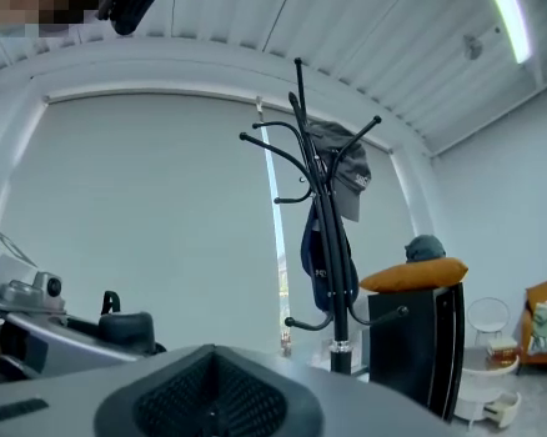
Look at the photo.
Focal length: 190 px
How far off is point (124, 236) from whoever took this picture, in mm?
729

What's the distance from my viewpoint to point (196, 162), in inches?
41.6

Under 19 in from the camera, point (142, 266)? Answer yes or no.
no

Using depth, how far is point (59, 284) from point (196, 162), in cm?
107.1

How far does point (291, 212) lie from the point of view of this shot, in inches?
48.1

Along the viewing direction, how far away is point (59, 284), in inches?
3.6

